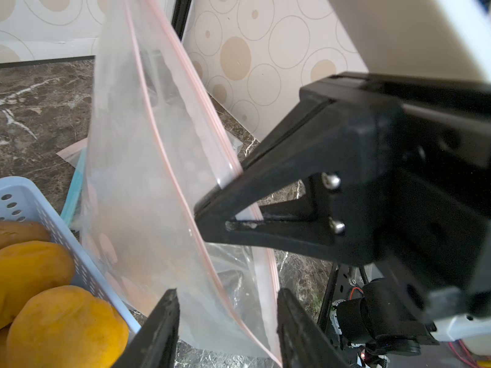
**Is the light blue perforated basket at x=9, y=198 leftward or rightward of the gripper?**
In this image, the light blue perforated basket at x=9, y=198 sits on the gripper's left.

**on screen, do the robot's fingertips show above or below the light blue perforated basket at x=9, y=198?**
The robot's fingertips appear below the light blue perforated basket at x=9, y=198 in the photo.

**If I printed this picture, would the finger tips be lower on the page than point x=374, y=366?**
No.

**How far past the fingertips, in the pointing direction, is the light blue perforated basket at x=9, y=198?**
For the fingertips to be even with the light blue perforated basket at x=9, y=198, the arm must advance 12.6 centimetres.

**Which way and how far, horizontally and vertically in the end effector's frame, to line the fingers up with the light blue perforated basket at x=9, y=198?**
The in-plane displacement from the gripper axis to the light blue perforated basket at x=9, y=198 amounts to 23.1 centimetres left and 2.4 centimetres down.

